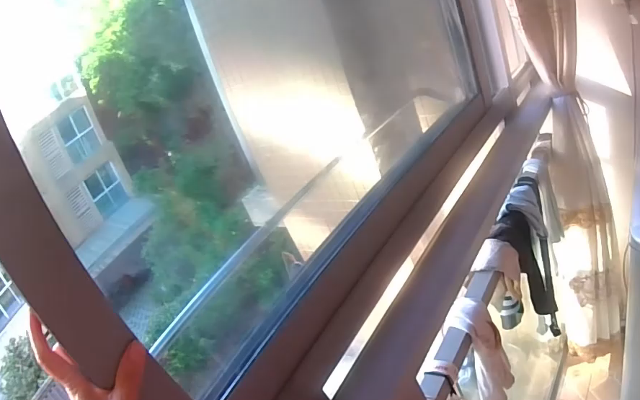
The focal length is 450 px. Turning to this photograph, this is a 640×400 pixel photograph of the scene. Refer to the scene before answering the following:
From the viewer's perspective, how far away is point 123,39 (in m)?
10.594

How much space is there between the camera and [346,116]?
1.511 m

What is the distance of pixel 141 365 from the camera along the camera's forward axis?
0.317 metres

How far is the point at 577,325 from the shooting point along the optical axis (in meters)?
1.207

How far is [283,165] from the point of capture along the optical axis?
1745 mm

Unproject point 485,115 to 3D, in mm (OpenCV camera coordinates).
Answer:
(329, -178, 852)

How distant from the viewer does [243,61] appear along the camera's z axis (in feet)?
5.368

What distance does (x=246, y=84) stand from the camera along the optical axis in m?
1.697

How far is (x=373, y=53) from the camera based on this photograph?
139.1 centimetres

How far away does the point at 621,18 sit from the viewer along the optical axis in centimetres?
90.3
